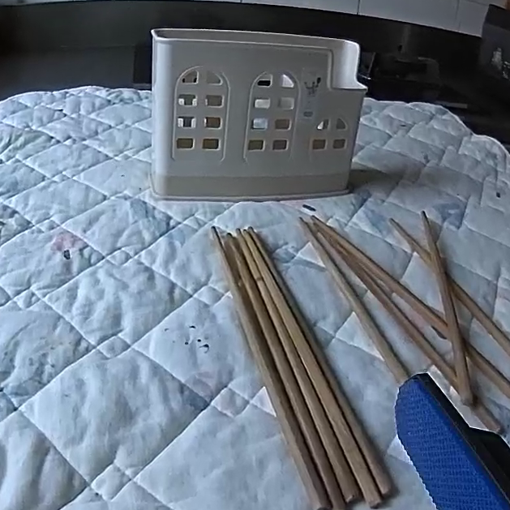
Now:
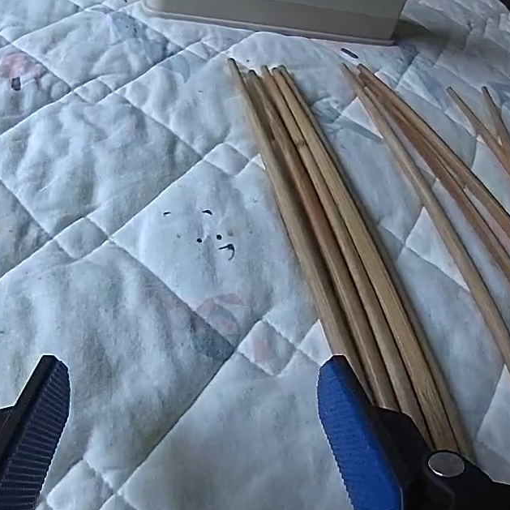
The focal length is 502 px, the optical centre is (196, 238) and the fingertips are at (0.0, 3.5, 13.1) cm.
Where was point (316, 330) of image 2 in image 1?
[263, 391]
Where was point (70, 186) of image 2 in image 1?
[106, 317]
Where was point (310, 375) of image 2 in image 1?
[257, 414]
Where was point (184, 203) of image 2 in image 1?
[178, 322]
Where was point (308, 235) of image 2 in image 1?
[259, 335]
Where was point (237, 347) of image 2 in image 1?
[211, 402]
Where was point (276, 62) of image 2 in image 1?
[247, 224]
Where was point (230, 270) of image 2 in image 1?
[206, 359]
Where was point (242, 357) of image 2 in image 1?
[213, 407]
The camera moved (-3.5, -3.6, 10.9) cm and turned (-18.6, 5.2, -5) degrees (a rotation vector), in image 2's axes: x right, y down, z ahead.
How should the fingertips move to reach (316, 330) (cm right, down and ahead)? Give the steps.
In image 1: (263, 391)
Lens distortion: small
With the camera's turn undone = (263, 391) rotated by (18.6, -5.2, 5) degrees = (209, 226)
Parallax in x = 209 − 316 = -107 px
Pixels from centre = 209 − 196 = 13 px
Depth = (focal length × move right − pixels from centre × move ahead) ÷ parallax = (502 × (-3.5) − 13 × 10.9) ÷ (-107) = (-1757 − 141.7) ÷ (-107) = -1898.7 ÷ (-107) = 17.7 cm
Right of the camera ≈ 4.4 cm
Down from the camera ≈ 3.4 cm
From the fingertips = (right, down, depth) − fingertips = (4.4, 3.4, 17.7) − (0.0, 3.5, 13.1) = (4.4, -0.1, 4.6) cm
Between the fingers? no
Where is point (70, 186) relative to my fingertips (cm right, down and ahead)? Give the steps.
In image 1: (106, 317)
Lens distortion: too large to triangulate
Depth ≈ 19.4 cm
Right of the camera ≈ -5.0 cm
Down from the camera ≈ -2.1 cm
From the fingertips = (right, down, depth) − fingertips = (-5.0, -2.1, 19.4) − (0.0, 3.5, 13.1) = (-5.0, -5.6, 6.3) cm
Between the fingers? no
